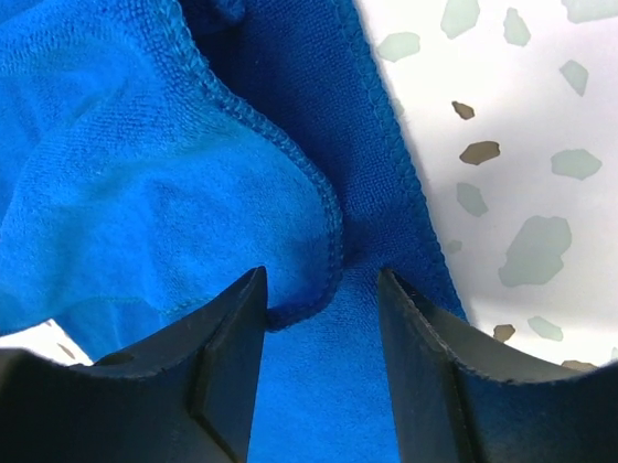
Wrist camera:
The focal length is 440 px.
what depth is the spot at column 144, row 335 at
24.8 cm
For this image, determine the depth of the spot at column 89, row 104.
15.8 cm
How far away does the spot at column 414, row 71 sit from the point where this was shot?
11.1 cm
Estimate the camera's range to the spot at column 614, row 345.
12.5 cm
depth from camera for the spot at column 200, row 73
10.9 cm
